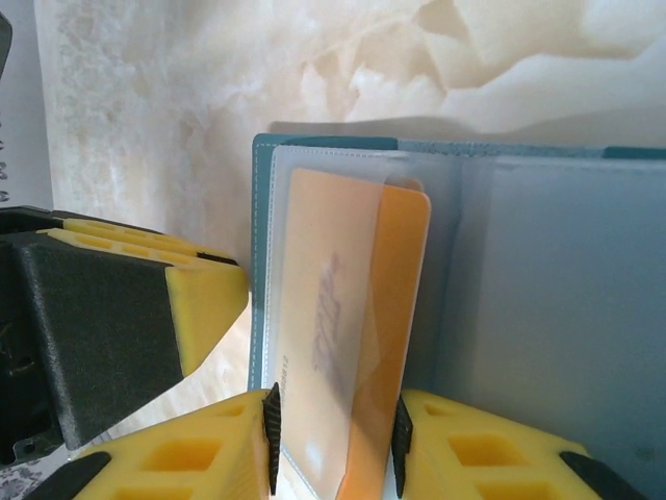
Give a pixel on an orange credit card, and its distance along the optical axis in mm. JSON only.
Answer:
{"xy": [401, 313], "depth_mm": 81}

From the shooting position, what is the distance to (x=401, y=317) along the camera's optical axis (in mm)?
81

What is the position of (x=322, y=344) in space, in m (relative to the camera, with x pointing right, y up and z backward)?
(-0.003, -0.022, -0.101)

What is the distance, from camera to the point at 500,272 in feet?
0.257

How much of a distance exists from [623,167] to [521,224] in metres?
0.018

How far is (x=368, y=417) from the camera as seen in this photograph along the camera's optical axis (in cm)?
8.8

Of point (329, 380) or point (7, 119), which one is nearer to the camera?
point (329, 380)

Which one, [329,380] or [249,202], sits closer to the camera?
[329,380]

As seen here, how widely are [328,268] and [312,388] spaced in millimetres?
33

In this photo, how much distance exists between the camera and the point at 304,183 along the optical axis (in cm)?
10.6

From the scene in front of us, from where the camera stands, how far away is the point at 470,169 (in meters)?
0.083

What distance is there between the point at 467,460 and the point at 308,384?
0.047 meters

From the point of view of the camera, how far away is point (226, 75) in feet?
0.514

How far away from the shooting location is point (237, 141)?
155 mm

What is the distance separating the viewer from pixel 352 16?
0.107m

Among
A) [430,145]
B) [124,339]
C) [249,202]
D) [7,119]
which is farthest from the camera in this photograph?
[7,119]

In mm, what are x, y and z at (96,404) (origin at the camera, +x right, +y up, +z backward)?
(-66, -42, -114)

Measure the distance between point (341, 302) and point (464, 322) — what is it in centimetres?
2.7
